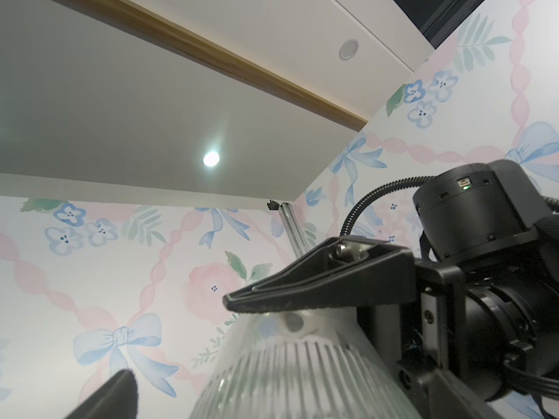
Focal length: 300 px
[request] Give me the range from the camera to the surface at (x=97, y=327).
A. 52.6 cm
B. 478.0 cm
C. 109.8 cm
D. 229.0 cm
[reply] A
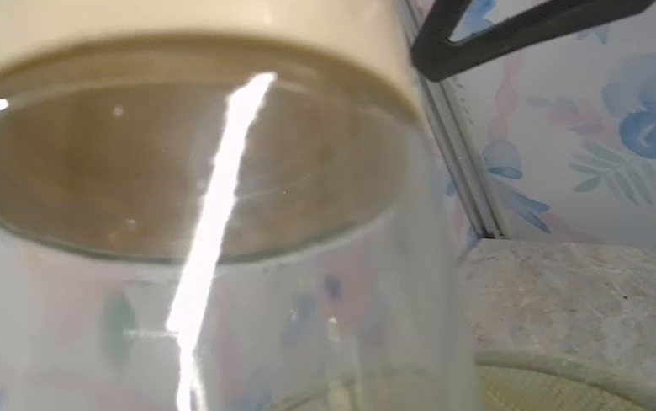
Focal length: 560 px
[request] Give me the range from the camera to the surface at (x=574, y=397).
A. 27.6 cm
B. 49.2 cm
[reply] A
